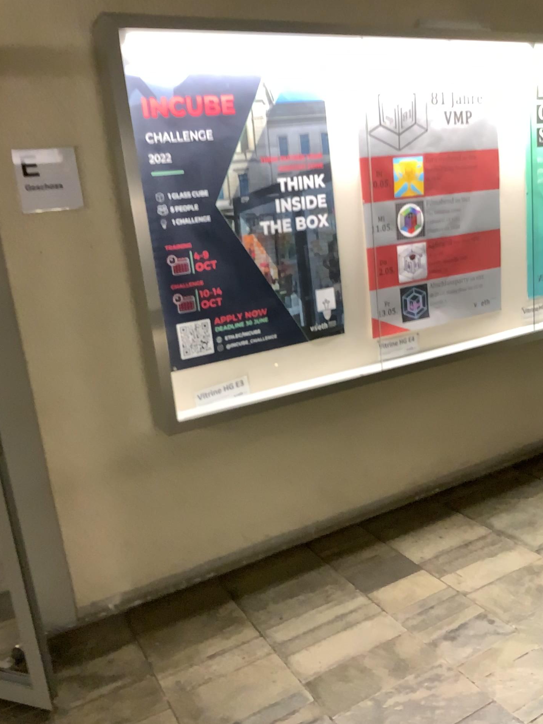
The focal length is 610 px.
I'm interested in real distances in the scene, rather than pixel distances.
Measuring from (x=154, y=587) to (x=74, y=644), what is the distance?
38cm

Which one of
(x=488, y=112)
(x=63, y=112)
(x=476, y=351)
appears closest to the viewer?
(x=63, y=112)

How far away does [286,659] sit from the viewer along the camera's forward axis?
2147 mm

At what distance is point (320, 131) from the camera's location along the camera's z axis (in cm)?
257

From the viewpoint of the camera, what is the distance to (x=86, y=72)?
2.16 meters

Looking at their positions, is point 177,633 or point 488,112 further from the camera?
point 488,112

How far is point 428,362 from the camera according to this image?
3.06m

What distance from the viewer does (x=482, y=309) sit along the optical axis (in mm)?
3171

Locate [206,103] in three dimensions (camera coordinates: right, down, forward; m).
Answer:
(-0.25, -0.98, 2.32)

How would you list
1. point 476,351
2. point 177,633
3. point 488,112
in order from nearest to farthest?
point 177,633 < point 488,112 < point 476,351

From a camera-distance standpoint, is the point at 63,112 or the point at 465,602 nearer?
the point at 63,112

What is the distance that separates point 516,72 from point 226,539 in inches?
104

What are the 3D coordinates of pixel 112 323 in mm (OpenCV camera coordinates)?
(-611, -149, 2339)

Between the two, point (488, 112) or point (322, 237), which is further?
point (488, 112)

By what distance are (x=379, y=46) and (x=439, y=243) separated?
0.94m

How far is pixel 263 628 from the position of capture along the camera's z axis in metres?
2.33

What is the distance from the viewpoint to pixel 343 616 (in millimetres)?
2342

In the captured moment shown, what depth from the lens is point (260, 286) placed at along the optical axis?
101 inches

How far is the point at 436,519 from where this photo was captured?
117 inches

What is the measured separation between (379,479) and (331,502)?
296 mm

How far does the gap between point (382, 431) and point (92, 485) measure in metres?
1.42

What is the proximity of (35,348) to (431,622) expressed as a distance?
1.76m

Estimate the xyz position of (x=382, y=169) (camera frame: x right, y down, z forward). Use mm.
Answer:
(502, -870, 2749)
